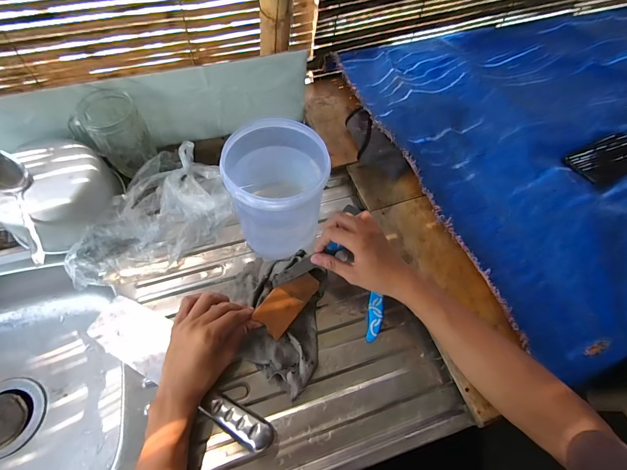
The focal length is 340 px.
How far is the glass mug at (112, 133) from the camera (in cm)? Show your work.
Edges: (83, 96), (147, 160)
Real size ~ 14.0 cm
Size in pixels = sqrt((147 - 83)**2 + (160 - 96)**2) = 91 px
Depth = focal length * real size / size in pixels = 340 * 14.0 / 91 = 52.3 cm
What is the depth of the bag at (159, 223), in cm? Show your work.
Edges: (203, 164), (82, 289)
Real size ~ 26.7 cm
Size in pixels = sqrt((203 - 82)**2 + (289 - 164)**2) = 174 px
Depth = focal length * real size / size in pixels = 340 * 26.7 / 174 = 52.2 cm
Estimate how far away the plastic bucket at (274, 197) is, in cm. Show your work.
Edges: (274, 117), (274, 259)
Real size ~ 19.7 cm
Size in pixels = 259 - 117 = 142 px
Depth = focal length * real size / size in pixels = 340 * 19.7 / 142 = 47.2 cm
